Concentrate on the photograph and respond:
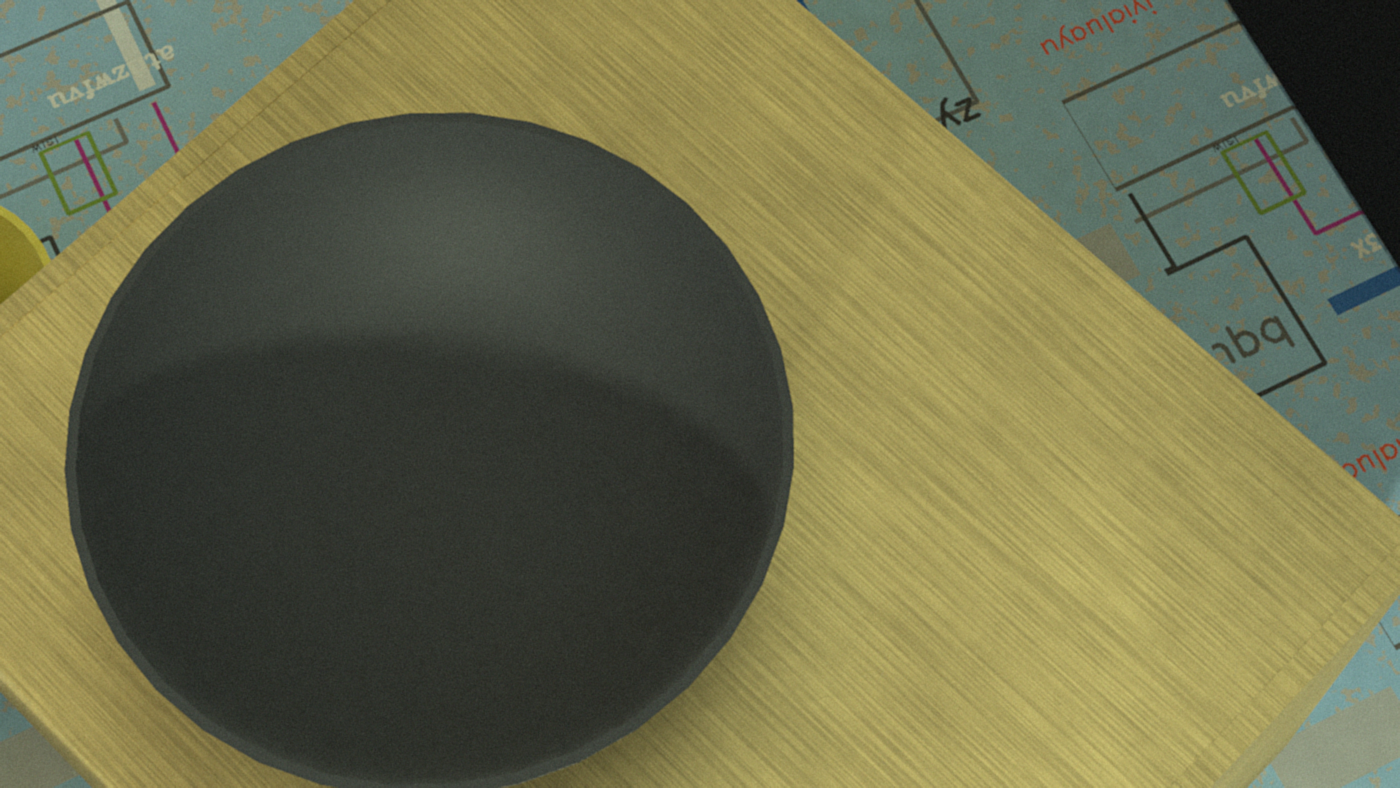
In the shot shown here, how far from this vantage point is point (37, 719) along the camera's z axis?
3.001 ft

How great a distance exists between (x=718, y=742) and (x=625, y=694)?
0.041 metres

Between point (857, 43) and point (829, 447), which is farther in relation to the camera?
point (857, 43)

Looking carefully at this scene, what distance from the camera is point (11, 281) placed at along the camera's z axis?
1.063m

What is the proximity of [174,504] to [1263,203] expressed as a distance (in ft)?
1.639

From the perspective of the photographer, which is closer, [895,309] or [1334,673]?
[895,309]

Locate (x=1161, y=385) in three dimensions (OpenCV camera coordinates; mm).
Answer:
(137, -3, 850)

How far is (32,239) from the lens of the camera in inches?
39.95

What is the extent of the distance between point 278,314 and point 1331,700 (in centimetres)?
44.0

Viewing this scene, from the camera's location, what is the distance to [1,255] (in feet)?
3.436

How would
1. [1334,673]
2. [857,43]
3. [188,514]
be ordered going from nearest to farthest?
[188,514]
[1334,673]
[857,43]

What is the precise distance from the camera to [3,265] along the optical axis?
1.054 metres

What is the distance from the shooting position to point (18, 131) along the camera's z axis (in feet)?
3.750

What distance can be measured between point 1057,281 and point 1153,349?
0.116 feet

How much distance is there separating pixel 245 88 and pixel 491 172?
35.0 cm

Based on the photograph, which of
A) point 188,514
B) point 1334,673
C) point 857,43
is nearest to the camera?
point 188,514

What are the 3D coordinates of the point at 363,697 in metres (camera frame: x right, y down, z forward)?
(-0.094, 0.085, 0.804)

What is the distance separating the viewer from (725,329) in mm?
810

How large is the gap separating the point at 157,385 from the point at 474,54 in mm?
154

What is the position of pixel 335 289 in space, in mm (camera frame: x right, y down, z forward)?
(-107, -31, 841)

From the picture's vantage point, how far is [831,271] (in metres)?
0.864

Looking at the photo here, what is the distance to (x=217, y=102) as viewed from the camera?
114.7 cm
